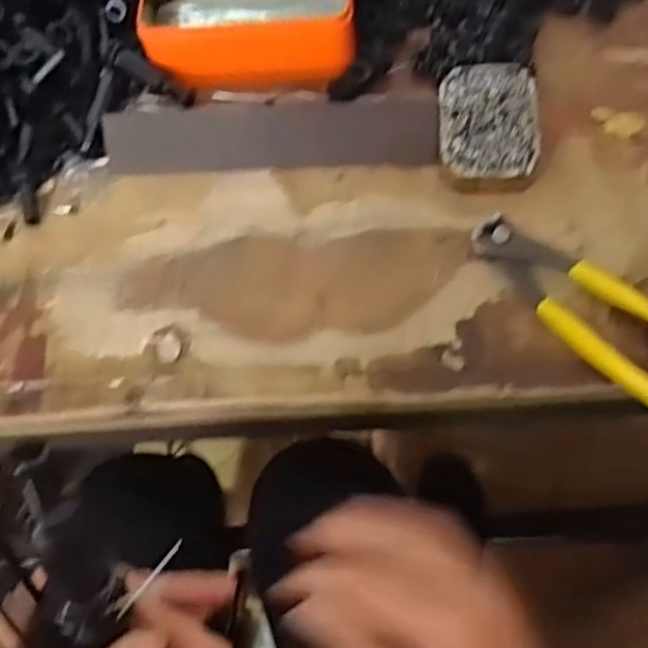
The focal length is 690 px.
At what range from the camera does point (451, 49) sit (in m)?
0.47

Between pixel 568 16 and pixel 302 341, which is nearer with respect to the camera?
pixel 302 341

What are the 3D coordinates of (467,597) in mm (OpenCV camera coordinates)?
(59, 112, 282)

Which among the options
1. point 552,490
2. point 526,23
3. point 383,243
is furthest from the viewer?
point 552,490

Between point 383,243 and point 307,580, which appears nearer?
point 307,580

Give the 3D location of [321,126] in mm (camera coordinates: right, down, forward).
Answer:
(-1, -138, 484)

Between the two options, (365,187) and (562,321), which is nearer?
(562,321)

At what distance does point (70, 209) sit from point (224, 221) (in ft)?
0.34

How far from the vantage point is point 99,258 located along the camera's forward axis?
17.43 inches

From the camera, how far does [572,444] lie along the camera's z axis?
1.04 m

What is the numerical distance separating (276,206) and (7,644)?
288 mm

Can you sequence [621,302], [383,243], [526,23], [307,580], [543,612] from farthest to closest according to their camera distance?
1. [543,612]
2. [526,23]
3. [383,243]
4. [621,302]
5. [307,580]

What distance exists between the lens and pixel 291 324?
1.344 ft

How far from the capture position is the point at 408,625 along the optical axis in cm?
28.1

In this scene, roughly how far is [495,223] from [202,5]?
27.4cm

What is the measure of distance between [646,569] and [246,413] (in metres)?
0.62

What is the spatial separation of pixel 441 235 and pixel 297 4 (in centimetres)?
21.5

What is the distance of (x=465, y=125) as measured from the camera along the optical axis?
433 mm

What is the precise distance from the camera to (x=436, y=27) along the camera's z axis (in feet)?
1.60

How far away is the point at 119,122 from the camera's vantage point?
465mm

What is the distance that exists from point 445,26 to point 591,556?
0.64 meters

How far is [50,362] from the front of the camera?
0.41 m

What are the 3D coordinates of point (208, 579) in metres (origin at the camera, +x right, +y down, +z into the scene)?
(-0.048, 0.105, 0.289)
